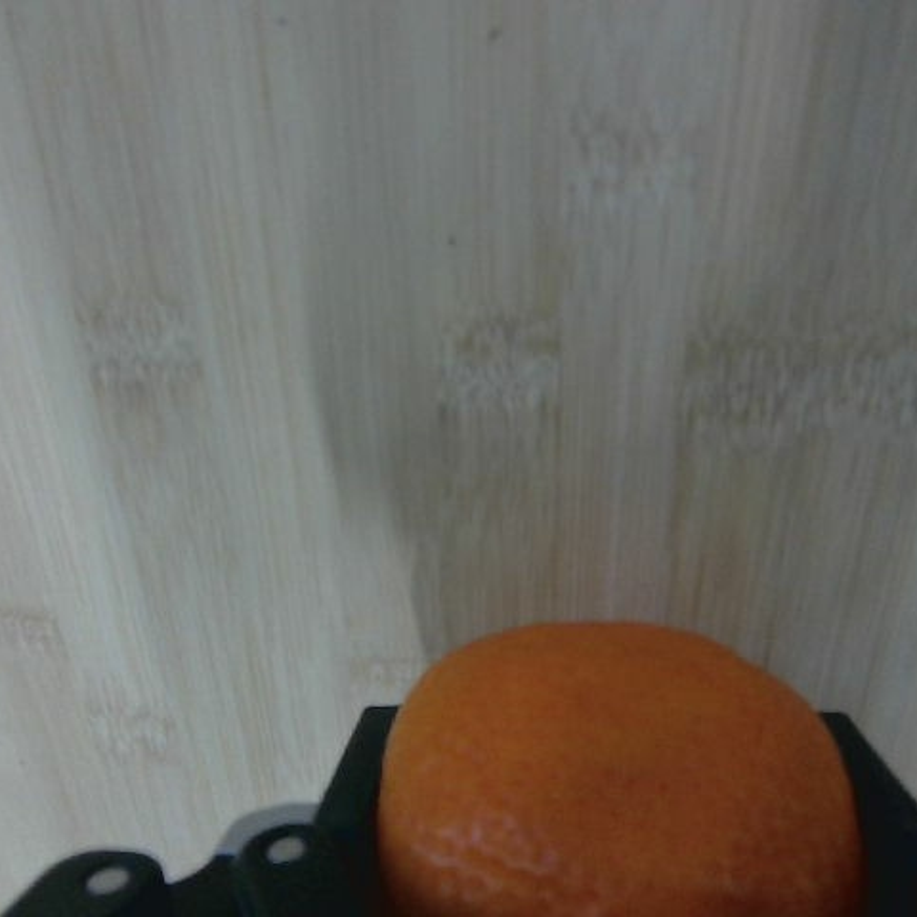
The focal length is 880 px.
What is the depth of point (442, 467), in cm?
17.0
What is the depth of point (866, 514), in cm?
16.8
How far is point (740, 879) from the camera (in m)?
0.108
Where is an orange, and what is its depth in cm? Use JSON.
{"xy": [581, 768], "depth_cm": 11.9}
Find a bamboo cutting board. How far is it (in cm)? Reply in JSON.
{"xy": [342, 339], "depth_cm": 15.8}
